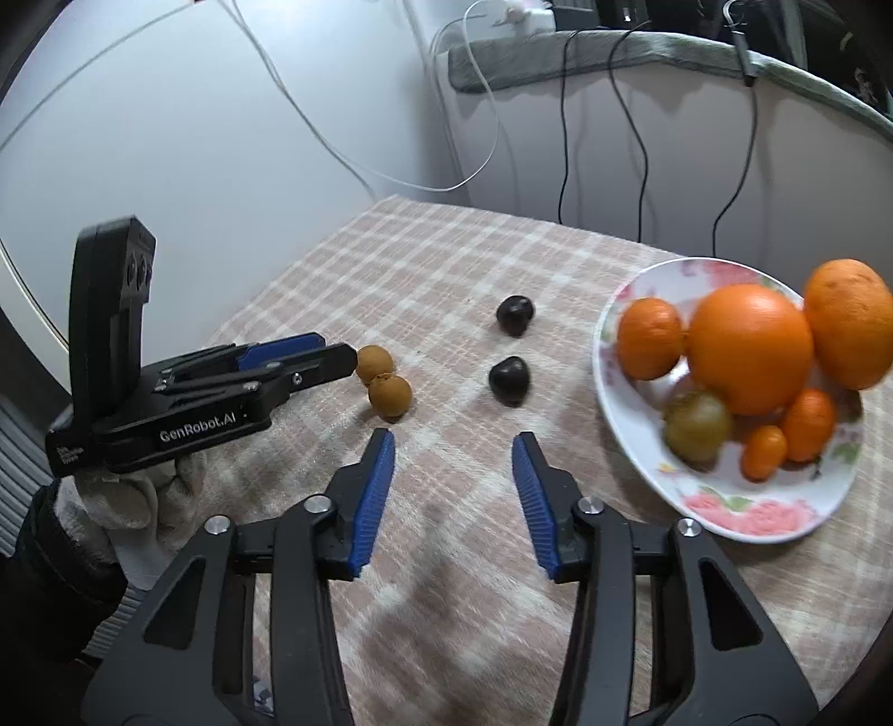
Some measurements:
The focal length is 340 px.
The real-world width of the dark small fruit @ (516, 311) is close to 22 mm.
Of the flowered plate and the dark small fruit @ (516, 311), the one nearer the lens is the flowered plate.
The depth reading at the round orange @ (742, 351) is 107 mm.
